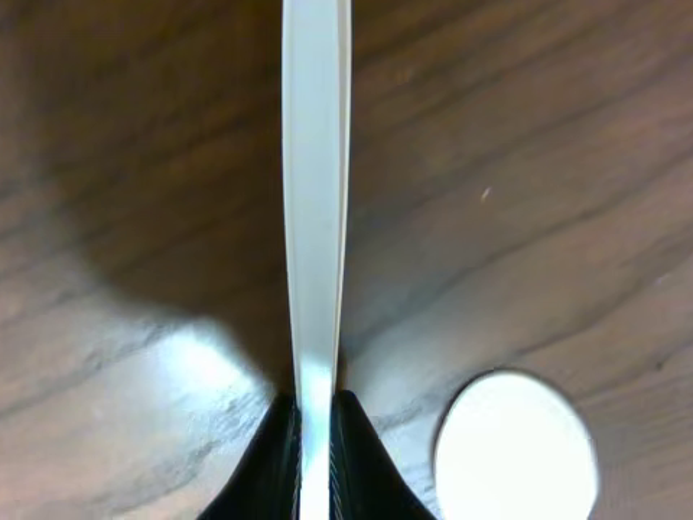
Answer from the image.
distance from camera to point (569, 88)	7.6 centimeters
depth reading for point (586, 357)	10.5 centimeters
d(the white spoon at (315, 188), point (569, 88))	4.3 centimeters
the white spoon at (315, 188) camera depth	7.6 centimeters
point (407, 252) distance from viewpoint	8.6 centimeters
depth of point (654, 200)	8.9 centimeters
